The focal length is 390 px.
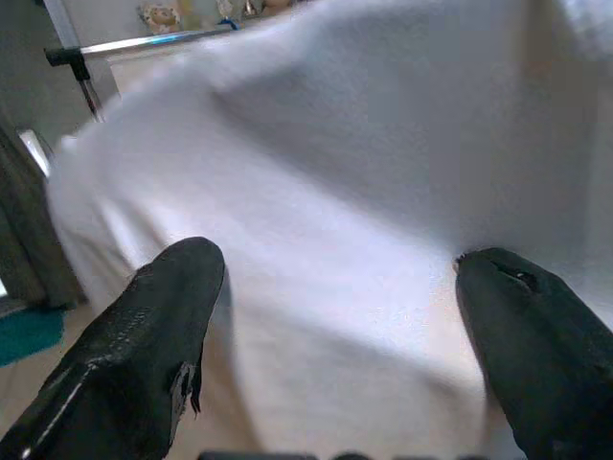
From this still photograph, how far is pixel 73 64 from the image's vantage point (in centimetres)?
72.8
